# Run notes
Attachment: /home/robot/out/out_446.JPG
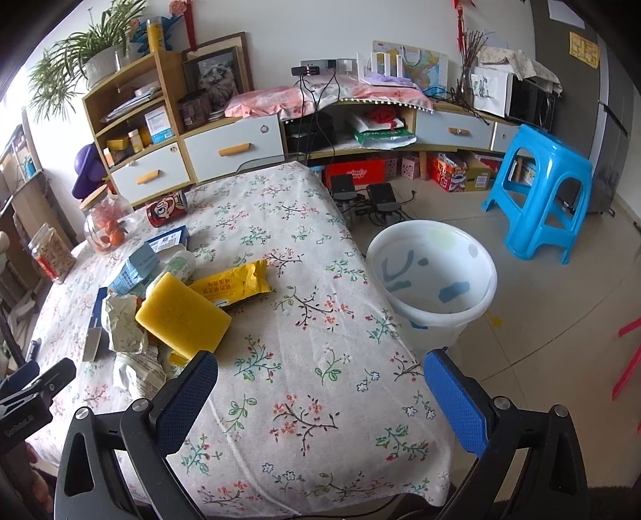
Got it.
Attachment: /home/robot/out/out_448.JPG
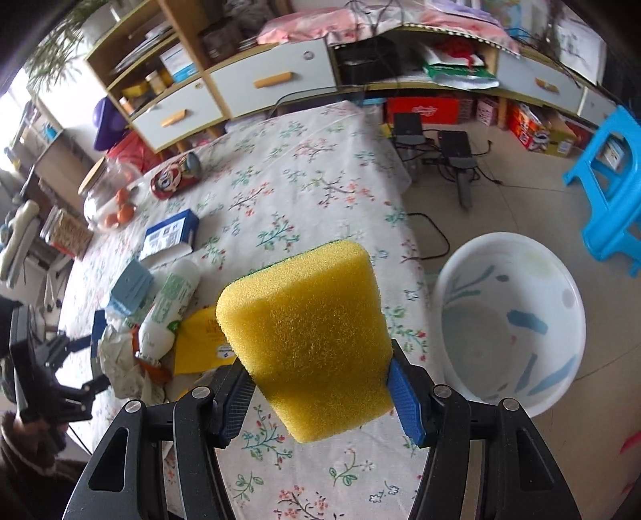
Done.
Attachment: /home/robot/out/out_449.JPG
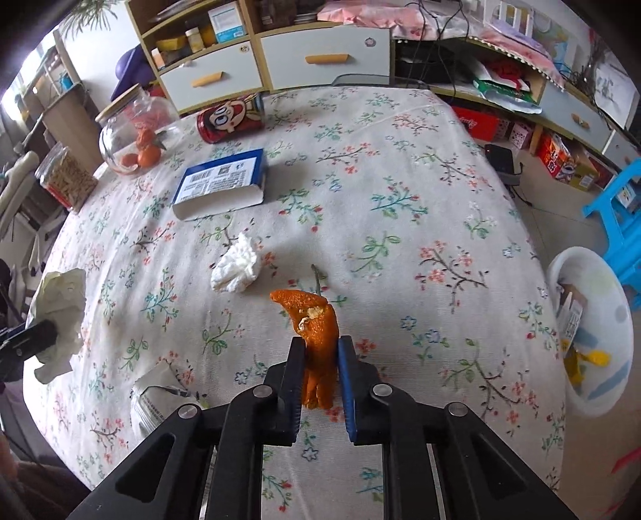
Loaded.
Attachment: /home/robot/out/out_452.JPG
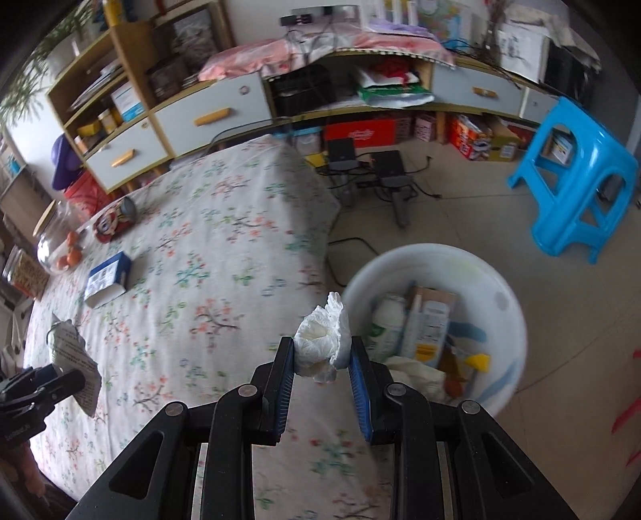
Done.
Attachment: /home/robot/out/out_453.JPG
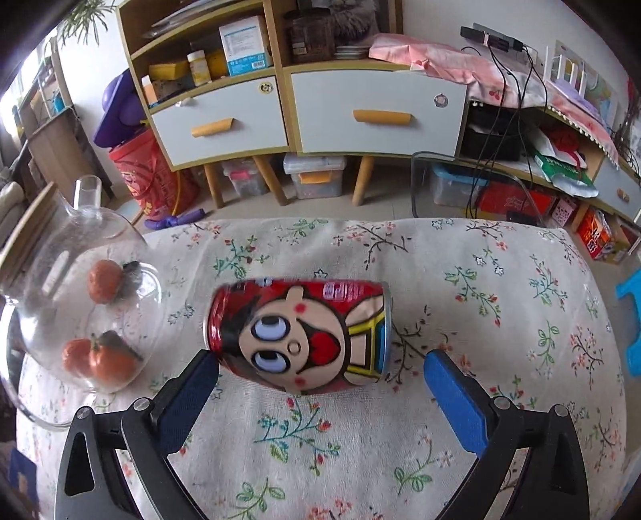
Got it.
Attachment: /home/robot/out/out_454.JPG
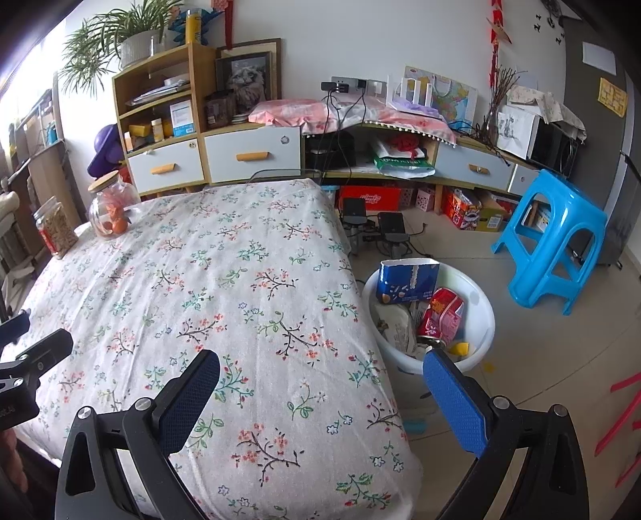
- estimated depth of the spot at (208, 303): 0.276 metres
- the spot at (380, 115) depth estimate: 0.782 metres
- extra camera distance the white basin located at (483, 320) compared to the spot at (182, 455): 0.140 metres
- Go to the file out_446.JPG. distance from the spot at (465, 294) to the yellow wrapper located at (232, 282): 0.359 metres
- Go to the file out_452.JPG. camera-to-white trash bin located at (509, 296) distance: 0.192 metres
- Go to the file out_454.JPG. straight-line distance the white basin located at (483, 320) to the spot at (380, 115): 0.856 metres
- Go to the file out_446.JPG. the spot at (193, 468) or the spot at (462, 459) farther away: The spot at (462, 459)
